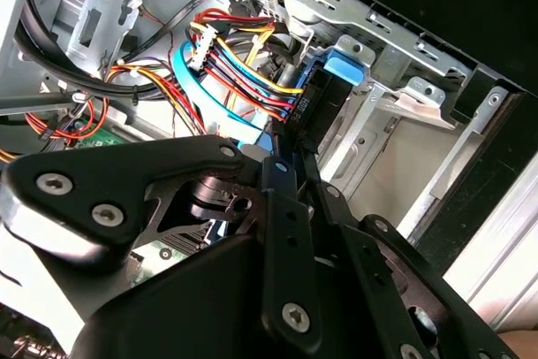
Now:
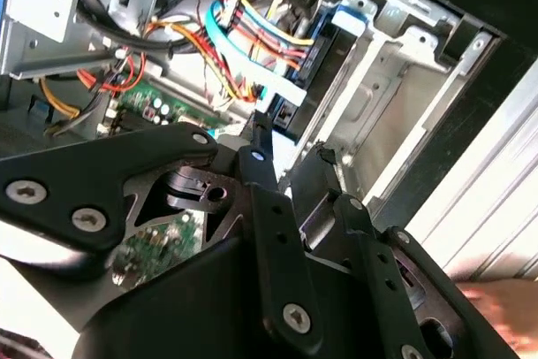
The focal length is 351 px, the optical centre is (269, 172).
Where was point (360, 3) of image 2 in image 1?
[356, 47]
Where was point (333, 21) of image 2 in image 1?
[326, 67]
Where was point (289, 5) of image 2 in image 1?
[270, 53]
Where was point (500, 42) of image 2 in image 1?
[520, 97]
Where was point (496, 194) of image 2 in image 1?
[490, 259]
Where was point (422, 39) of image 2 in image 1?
[428, 91]
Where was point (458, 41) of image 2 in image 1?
[471, 95]
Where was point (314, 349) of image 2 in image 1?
on the gripper
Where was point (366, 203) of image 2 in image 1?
hidden
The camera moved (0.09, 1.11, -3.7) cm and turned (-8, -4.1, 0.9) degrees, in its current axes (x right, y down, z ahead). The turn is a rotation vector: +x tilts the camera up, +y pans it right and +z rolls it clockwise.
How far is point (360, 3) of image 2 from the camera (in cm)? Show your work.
Same point in image 1: (356, 47)
Lens distortion: small
Without the rotation = (356, 47) rotated by (8, 4.1, -0.9) degrees = (387, -17)
Parallax in x = 387 − 360 = 27 px
Pixels from centre = 387 − 269 = 118 px
Depth = (focal length × move right − pixels from centre × move ahead) ÷ parallax = (351 × 0.09 − 118 × (-3.7)) ÷ 27 = (31.59 − (-436.6)) ÷ 27 = 468.19 ÷ 27 = 17.3 cm
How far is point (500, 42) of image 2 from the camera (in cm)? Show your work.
Same point in image 1: (520, 97)
Lens distortion: small
Without the rotation = (520, 97) rotated by (8, 4.1, -0.9) degrees = (571, 33)
Parallax in x = 571 − 500 = 71 px
Pixels from centre = 571 − 269 = 302 px
Depth = (focal length × move right − pixels from centre × move ahead) ÷ parallax = (351 × 0.09 − 302 × (-3.7)) ÷ 71 = (31.59 − (-1117.4)) ÷ 71 = 1148.99 ÷ 71 = 16.2 cm
